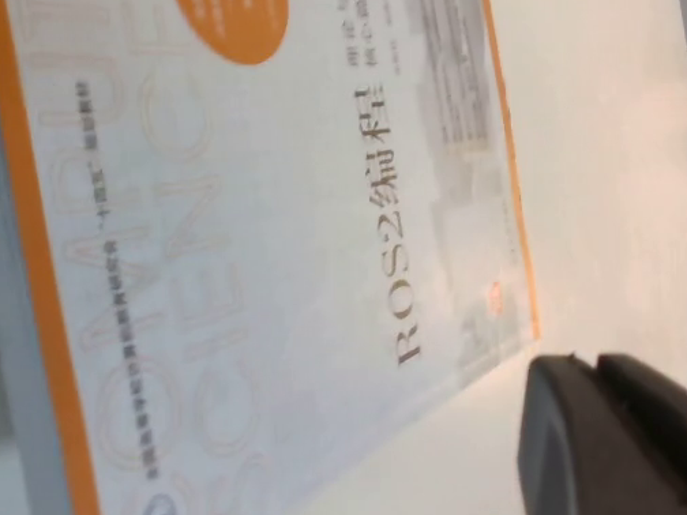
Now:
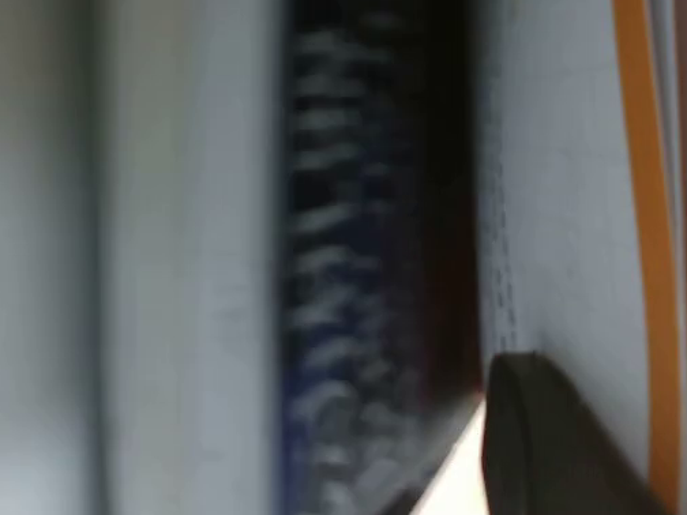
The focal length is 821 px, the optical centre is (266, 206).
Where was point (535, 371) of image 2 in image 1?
on the gripper
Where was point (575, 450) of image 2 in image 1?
on the gripper
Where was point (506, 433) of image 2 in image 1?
on the gripper
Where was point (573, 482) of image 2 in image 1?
on the gripper
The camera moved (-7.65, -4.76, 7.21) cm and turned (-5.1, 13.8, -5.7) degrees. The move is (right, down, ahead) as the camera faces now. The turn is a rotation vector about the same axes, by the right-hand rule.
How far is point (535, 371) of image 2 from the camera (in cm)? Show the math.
Same point in image 1: it moves with the camera, so can't triangulate
Depth by eye ≈ 10.4 cm
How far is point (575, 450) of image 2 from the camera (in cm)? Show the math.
Same point in image 1: it moves with the camera, so can't triangulate
Depth by eye ≈ 8.4 cm
